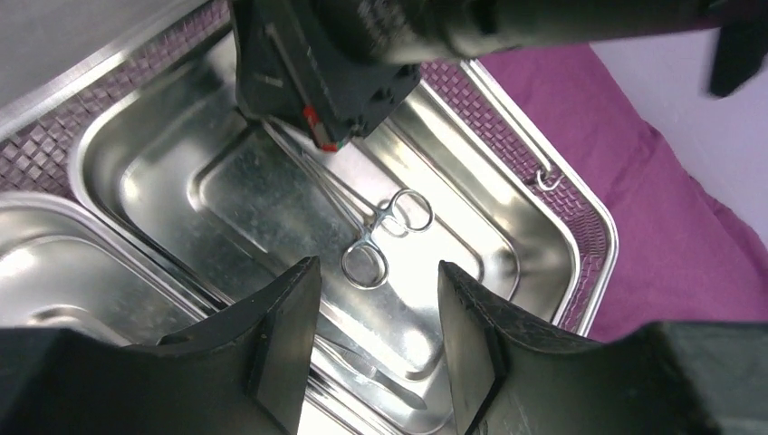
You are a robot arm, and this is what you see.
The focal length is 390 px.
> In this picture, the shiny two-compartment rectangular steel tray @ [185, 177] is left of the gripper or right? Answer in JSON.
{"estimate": "left"}
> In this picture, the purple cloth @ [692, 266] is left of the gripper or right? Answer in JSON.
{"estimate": "right"}
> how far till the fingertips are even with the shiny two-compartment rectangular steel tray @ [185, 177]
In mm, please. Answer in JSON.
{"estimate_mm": 62}
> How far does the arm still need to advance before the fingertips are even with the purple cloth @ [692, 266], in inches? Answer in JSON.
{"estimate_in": 5.2}
